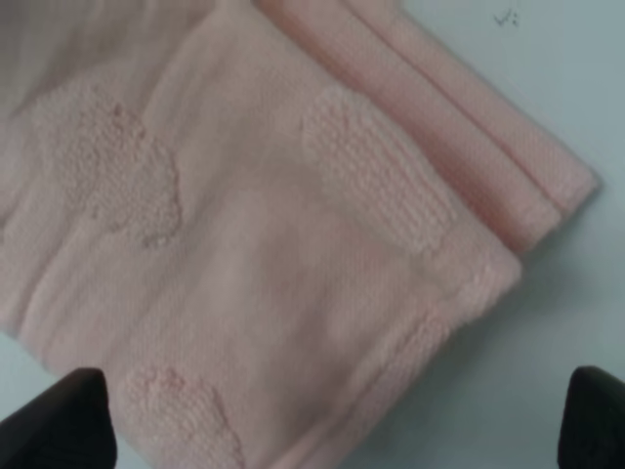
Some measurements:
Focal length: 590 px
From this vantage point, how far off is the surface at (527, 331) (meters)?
That's 0.147m.
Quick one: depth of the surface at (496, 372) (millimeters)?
The surface at (496, 372) sits about 152mm away.
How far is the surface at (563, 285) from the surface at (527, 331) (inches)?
~0.6in
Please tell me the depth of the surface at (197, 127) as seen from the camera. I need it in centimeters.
It's 14.5cm away.
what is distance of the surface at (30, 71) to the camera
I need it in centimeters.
Maybe 14.9cm.
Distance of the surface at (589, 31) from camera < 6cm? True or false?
False.
